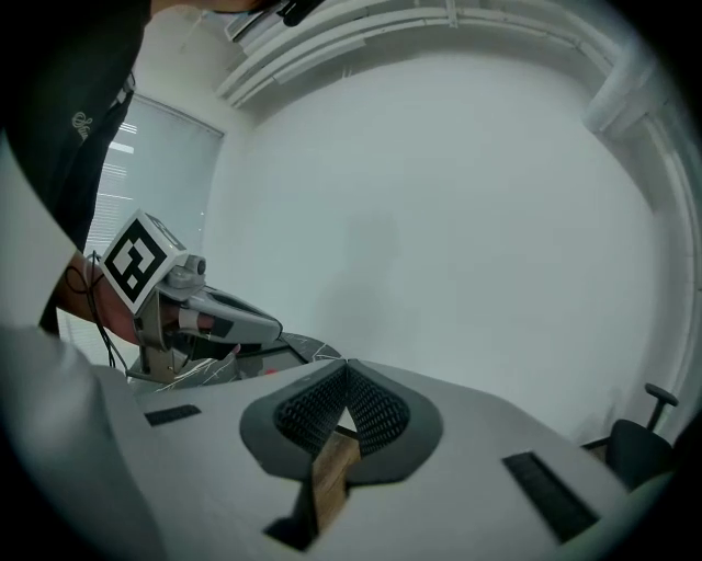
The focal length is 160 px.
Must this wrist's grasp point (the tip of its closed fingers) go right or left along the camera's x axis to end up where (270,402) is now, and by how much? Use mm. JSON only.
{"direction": "left", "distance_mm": 27}

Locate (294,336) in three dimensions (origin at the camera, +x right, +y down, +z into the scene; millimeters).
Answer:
(-299, 316, 831)

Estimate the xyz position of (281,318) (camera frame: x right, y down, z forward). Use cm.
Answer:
(-44.2, 25.8, 99.7)

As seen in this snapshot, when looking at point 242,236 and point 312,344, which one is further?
point 242,236

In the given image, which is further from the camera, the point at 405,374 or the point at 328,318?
the point at 328,318

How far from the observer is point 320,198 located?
897mm

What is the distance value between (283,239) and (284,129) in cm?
99.2

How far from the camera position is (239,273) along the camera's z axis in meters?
1.142

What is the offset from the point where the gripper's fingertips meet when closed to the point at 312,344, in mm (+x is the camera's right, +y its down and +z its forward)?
(-179, 269, 649)

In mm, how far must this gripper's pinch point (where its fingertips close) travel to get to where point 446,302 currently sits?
670

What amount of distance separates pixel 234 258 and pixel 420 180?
54.43 inches

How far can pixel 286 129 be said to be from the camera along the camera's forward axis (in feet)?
3.398

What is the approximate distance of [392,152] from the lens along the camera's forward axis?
720 millimetres

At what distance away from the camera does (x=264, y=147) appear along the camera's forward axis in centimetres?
111.9

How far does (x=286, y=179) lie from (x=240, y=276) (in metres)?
0.799

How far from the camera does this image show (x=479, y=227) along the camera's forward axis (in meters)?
0.568

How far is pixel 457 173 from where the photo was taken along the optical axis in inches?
23.36

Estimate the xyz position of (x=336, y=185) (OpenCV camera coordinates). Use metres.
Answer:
(-0.081, -0.521, 0.858)

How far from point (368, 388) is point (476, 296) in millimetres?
707

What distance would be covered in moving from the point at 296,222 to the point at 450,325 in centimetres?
98.8

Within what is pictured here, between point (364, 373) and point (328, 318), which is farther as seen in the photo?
point (328, 318)

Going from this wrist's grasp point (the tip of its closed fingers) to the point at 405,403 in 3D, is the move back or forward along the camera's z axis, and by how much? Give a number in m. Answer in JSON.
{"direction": "back", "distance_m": 0.047}

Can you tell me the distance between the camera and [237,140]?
1.147m

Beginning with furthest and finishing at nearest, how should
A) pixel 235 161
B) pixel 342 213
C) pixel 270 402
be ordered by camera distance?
pixel 235 161 > pixel 342 213 > pixel 270 402

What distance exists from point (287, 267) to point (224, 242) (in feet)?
2.509

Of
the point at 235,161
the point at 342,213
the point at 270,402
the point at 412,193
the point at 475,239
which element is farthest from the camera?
the point at 235,161

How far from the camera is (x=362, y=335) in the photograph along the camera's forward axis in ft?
2.595
